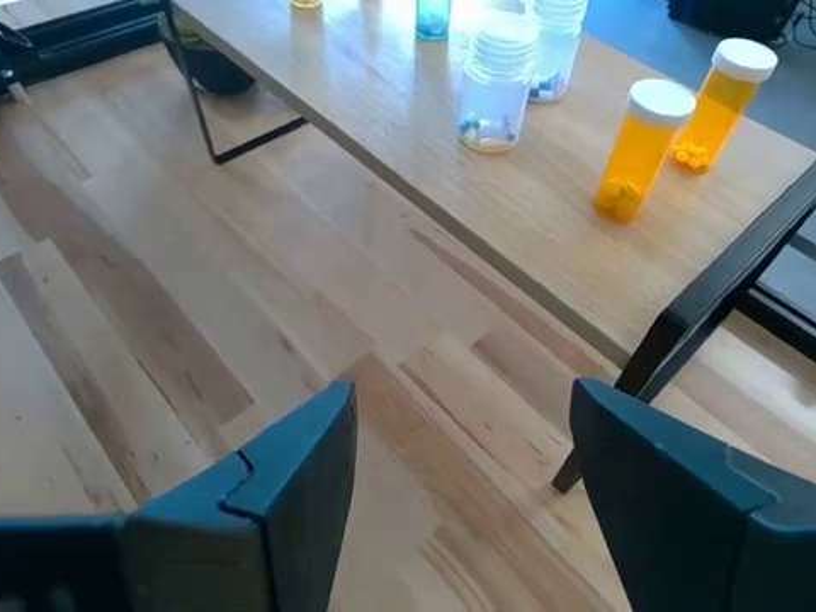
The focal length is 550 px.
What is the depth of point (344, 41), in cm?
35.5
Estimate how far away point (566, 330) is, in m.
0.407
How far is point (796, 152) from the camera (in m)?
0.306
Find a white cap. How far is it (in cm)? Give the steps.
Location: (743, 58)
Endpoints: (714, 52), (774, 67)
Span in the image = √((774 − 714)² + (67 − 52)²) = 62 px
Real span ≈ 2.7 cm
Distance from the camera = focal length × real span ÷ span in the image = 550 × 2.7 ÷ 62 = 24.0 cm
